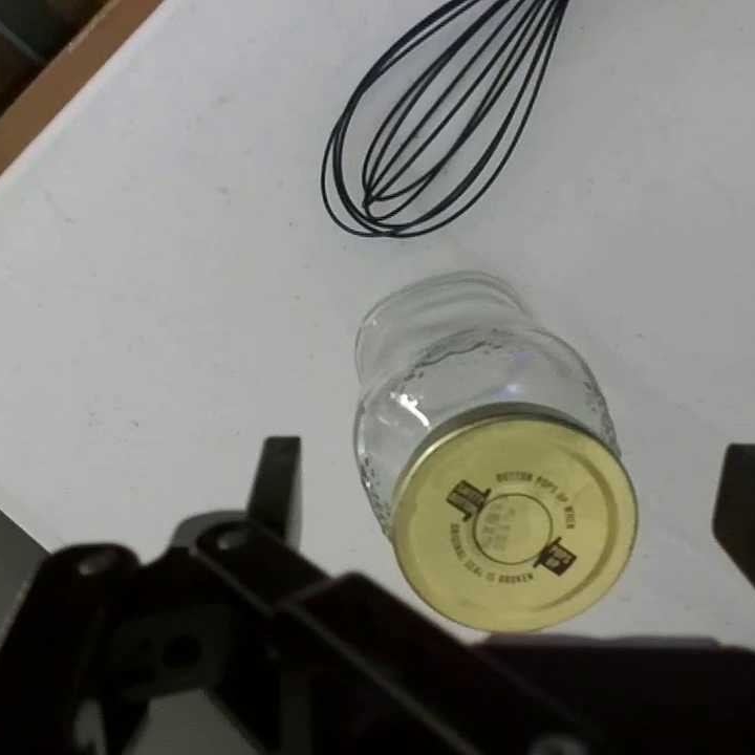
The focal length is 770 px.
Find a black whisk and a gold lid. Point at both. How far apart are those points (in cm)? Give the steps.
Black whisk: pixel (447, 115), depth ≈ 34.2 cm
Gold lid: pixel (515, 519), depth ≈ 20.4 cm
Gap across the image ≈ 15.5 cm
Depth gap = 34.2 − 20.4 = 13.8 cm
Distance = √(gap across the image² + depth gap²) = √(15.5² + 13.8²) = 20.8 cm
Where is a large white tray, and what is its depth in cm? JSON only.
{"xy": [173, 261], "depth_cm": 36.6}
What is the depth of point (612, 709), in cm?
8.5
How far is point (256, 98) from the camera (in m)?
0.344
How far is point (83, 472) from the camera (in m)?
0.397
